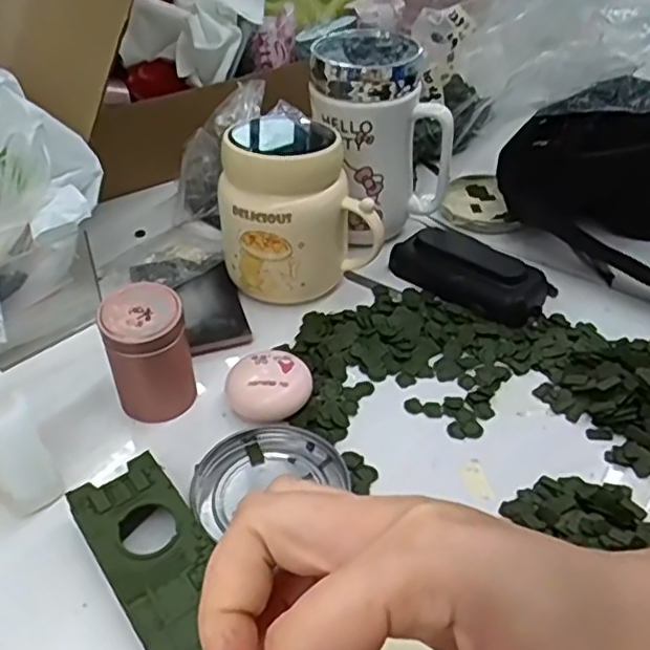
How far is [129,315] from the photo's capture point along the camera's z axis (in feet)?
1.188

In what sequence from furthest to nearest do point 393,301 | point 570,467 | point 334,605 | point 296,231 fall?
point 393,301
point 296,231
point 570,467
point 334,605

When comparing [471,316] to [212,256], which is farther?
[212,256]

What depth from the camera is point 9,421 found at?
320 millimetres

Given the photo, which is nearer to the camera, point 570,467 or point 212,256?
point 570,467

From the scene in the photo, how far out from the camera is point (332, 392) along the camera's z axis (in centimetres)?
40.7

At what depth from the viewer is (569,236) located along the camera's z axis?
49.5 centimetres

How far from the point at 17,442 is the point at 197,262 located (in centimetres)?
21.0

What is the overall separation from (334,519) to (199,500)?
18.6cm

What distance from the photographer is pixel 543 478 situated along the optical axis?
0.359m

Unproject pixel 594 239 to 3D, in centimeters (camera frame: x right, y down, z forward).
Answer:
(19.7, -6.2, 49.7)

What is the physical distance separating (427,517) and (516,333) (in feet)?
0.986

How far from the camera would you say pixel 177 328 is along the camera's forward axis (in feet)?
1.201

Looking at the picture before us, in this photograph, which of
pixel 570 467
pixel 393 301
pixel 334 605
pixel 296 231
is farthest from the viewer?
pixel 393 301

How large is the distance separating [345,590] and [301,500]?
0.032m

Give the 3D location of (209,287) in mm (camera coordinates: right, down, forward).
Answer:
(-81, -26, 478)

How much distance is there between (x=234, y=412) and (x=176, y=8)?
1.128 ft

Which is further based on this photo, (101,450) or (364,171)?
(364,171)

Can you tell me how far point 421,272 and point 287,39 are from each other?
26.5cm

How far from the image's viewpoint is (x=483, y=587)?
0.153m

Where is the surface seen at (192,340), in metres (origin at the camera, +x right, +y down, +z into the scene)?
(-0.085, 0.010, 0.436)

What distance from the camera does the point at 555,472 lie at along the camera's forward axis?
1.201 feet

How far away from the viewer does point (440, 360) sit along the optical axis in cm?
42.7
